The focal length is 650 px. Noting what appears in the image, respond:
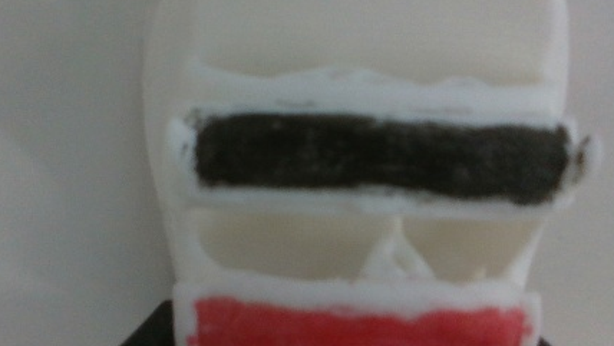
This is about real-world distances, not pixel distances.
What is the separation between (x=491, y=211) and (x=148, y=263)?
78 millimetres

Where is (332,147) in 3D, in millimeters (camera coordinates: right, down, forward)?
(3, -3, 83)

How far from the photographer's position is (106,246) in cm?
13.4

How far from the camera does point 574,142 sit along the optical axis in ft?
0.408

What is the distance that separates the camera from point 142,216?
0.426 ft

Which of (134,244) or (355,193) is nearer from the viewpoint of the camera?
(355,193)

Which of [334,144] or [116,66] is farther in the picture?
[116,66]

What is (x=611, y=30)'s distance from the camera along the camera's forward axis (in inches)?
4.43

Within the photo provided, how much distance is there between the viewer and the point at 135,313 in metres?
0.144

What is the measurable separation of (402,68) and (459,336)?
0.127 feet

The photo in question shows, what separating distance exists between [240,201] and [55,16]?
51 mm

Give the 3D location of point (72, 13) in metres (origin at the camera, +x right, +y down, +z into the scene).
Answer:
(-0.039, -0.026, 0.107)

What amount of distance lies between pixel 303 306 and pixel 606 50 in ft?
0.236

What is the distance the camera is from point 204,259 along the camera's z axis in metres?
0.097

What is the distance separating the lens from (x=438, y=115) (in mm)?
88

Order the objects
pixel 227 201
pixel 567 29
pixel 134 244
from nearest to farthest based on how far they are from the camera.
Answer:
pixel 227 201, pixel 567 29, pixel 134 244

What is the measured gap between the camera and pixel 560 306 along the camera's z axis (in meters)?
0.148

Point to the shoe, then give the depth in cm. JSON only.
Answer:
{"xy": [363, 65], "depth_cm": 9.5}
